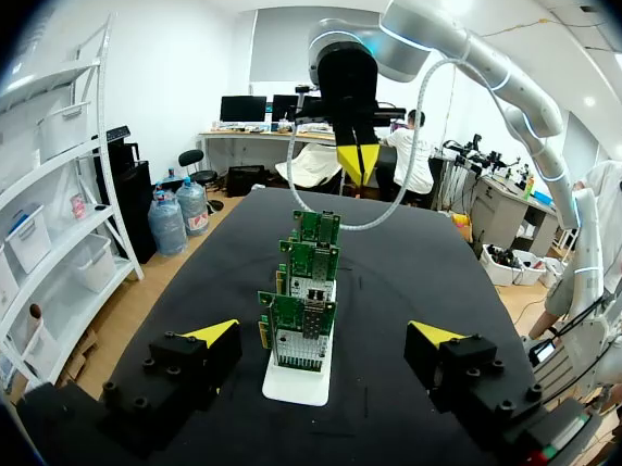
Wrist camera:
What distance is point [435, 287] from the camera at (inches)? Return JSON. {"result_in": 15.9}
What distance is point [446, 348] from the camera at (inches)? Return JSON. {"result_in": 2.5}
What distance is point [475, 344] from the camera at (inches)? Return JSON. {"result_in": 2.4}
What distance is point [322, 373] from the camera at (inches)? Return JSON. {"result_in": 9.9}
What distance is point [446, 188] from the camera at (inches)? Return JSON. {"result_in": 92.9}
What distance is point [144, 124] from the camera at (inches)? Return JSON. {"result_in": 56.5}
